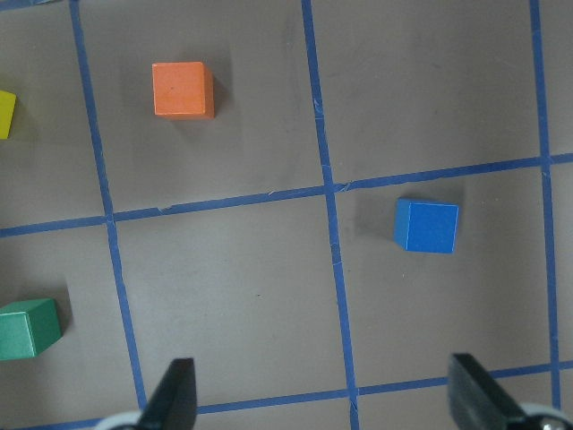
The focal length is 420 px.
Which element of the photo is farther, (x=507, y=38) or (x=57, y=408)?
(x=57, y=408)

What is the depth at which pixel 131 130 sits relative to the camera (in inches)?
17.60

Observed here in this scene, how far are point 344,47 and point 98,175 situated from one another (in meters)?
0.296

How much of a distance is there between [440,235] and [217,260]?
0.237 m

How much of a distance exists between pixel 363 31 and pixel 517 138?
199 millimetres

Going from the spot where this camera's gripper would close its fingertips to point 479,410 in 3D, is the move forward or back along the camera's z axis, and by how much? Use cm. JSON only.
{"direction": "back", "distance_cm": 3.9}

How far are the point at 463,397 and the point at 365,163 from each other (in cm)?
33.7

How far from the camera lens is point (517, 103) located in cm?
43.9

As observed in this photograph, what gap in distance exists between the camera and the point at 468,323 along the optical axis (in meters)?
0.470

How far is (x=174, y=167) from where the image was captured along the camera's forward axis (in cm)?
45.1

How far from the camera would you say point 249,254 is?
462mm

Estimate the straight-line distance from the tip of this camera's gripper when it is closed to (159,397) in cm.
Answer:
6.4

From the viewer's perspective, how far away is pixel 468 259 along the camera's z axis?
461mm

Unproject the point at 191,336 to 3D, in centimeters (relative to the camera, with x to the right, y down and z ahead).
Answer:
(-11.1, 13.8, 47.5)

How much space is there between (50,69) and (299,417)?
47.4 centimetres

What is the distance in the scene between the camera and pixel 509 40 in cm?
43.2

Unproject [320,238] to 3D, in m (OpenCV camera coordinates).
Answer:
(0.035, 0.026, 0.459)

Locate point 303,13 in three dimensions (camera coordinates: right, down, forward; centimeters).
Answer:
(1.5, -20.8, 43.1)

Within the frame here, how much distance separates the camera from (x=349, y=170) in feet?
1.476

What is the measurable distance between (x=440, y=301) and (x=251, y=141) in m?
0.274

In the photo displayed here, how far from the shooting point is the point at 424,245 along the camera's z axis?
40.9 cm

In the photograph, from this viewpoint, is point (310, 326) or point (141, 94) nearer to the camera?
point (141, 94)

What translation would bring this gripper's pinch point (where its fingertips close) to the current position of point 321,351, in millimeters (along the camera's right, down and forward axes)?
(26, 98, 316)

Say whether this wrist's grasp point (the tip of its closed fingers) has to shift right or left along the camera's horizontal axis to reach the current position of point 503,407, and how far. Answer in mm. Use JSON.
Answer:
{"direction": "right", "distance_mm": 45}
